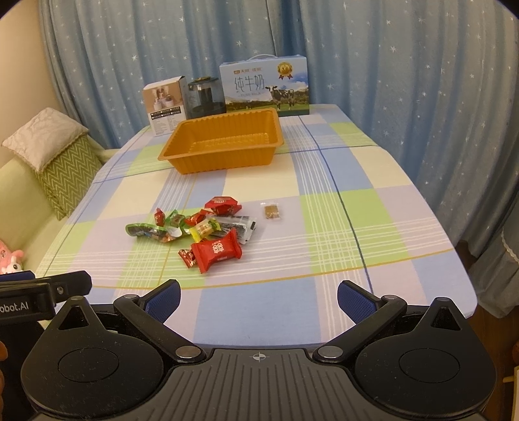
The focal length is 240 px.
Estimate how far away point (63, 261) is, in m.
0.38
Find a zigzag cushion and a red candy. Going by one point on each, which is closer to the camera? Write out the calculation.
Zigzag cushion: pixel (65, 180), depth: about 101.4 cm
Red candy: pixel (208, 252), depth: about 33.2 cm
Comparison: 33.2 < 101.4
Answer: red candy
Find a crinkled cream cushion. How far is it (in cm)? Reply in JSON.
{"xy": [62, 130], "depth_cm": 96.3}
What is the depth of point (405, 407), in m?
0.03
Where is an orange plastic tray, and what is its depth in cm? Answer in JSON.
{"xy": [236, 139], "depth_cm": 63.5}
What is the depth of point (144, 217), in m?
0.45
